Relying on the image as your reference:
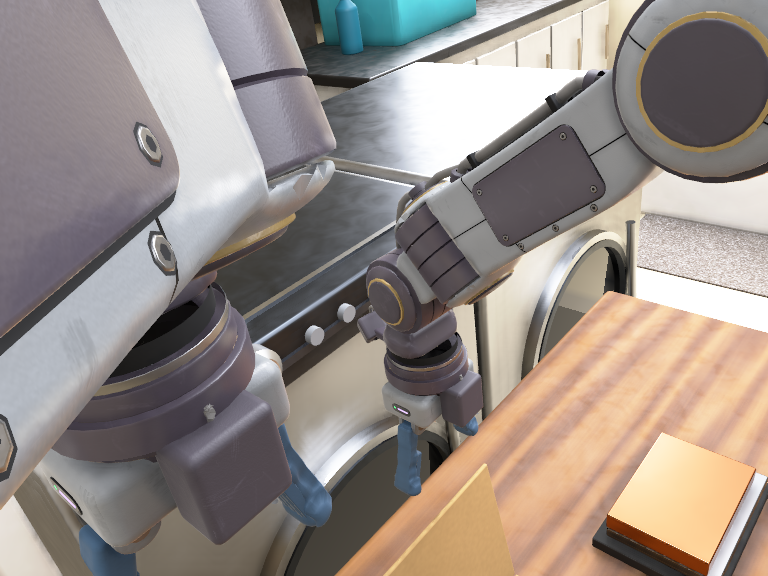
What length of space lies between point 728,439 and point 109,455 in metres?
0.833

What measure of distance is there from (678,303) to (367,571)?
207.9 centimetres

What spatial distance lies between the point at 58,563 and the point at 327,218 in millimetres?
677

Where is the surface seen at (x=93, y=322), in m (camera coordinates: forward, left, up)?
(0.045, 0.020, -0.002)

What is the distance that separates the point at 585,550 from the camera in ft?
2.361

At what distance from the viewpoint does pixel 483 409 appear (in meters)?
1.371

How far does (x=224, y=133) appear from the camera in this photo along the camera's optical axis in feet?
0.273

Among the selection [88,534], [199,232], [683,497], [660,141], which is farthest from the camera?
[683,497]

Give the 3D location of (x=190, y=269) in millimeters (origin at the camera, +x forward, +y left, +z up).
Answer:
(63, 19, 2)

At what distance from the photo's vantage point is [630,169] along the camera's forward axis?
31.3cm

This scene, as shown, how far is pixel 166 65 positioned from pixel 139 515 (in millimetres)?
163

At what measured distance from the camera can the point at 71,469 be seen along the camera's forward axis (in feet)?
0.637

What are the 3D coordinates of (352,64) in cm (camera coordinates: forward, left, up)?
(230.0, 11.1, 78.6)

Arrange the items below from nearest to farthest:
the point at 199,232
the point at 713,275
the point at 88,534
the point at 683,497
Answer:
the point at 199,232 → the point at 88,534 → the point at 683,497 → the point at 713,275

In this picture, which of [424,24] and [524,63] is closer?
[424,24]

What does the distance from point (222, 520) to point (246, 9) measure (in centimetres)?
14.8

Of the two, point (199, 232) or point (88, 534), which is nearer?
point (199, 232)

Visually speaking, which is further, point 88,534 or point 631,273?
point 631,273

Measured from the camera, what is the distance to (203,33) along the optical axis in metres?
0.088

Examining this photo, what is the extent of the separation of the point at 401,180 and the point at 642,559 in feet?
2.475

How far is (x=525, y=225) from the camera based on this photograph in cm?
36.9

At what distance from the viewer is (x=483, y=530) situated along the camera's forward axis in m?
0.552

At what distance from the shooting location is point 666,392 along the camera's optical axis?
2.994 ft
